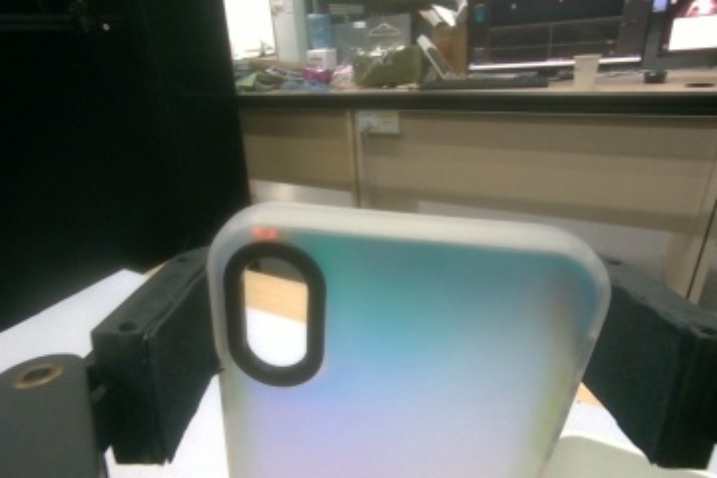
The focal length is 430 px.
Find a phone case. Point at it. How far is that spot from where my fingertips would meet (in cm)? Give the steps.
Where the fingertips would meet: pixel (385, 264), depth: about 11.2 cm
Phone case: pixel (461, 303), depth: about 7.6 cm
Ahead = object depth - fingertip depth = 7.6 - 11.2 = -3.6 cm
Right of the fingertips: about 1.0 cm
Down from the fingertips: about 0.5 cm
Total distance = sqrt(ahead^2 + right^2 + down^2) = sqrt((-3.6)^2 + 1.0^2 + 0.5^2) = 3.8 cm
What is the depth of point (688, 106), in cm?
104.0
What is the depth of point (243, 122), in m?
1.968
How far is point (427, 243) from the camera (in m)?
0.072
